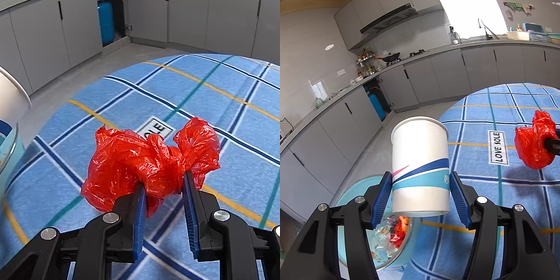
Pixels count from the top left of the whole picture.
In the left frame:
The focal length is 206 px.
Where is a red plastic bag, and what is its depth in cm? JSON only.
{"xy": [145, 161], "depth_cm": 11.0}
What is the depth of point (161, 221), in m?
0.168
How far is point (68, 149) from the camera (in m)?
0.217
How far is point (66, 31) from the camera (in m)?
1.339
